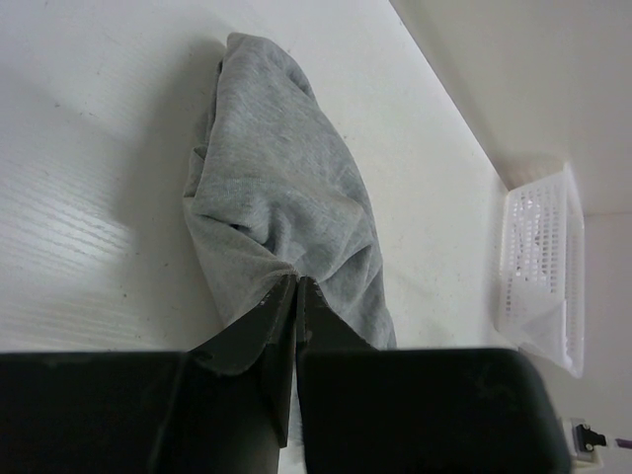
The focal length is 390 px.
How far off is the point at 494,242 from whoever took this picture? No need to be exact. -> ~67 cm.
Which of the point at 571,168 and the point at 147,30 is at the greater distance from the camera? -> The point at 571,168.
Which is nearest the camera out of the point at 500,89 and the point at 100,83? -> The point at 100,83.
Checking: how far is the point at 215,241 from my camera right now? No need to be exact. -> ~20 cm.
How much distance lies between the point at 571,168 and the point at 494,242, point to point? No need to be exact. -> ~20 cm.
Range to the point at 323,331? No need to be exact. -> ~9 cm.
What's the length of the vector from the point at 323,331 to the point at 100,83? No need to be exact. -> ~19 cm.
